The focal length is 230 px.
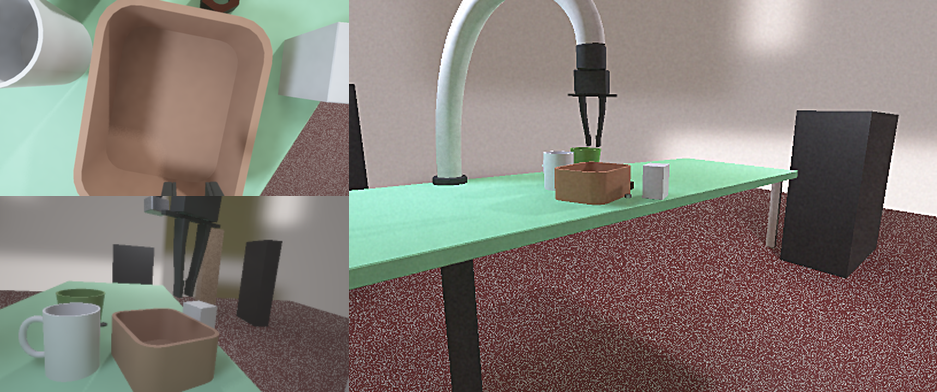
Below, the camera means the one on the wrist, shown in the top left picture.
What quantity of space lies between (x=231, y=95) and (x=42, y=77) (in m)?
0.19

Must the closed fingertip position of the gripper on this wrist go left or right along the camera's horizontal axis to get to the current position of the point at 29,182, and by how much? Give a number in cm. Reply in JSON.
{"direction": "left", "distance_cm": 18.0}

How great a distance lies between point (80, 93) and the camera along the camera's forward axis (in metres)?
0.26

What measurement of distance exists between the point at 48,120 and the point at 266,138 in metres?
0.26

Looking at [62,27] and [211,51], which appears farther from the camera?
[211,51]

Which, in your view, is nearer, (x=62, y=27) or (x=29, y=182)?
(x=62, y=27)

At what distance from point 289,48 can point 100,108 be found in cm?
20.5

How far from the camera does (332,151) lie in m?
1.10

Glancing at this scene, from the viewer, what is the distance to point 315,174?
1.11 metres

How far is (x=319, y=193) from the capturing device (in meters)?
1.12

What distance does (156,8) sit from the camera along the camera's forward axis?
0.18 metres

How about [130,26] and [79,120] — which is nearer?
[130,26]

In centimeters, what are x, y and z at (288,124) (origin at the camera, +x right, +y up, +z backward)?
(13.4, -3.1, -26.7)

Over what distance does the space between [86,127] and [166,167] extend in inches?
4.56

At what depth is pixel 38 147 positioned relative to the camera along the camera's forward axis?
0.866 feet

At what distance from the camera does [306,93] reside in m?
0.21

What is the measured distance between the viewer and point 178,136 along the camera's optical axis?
0.862ft

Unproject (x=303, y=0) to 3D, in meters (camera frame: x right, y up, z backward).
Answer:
(0.145, 0.110, -0.255)

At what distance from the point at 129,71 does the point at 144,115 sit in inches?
2.10

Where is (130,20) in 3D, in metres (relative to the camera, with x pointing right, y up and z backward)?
(-0.042, 0.074, -0.216)

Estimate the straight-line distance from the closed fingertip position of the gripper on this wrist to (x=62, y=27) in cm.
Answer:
16.2

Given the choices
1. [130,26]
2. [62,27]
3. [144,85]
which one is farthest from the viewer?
[144,85]

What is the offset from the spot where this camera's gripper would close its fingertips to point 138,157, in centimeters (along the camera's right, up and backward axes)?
(-5.1, -1.3, -12.8)

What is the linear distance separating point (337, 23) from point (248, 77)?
0.08 m

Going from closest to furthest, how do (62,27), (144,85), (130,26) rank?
(62,27) < (130,26) < (144,85)

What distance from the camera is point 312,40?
20.6cm
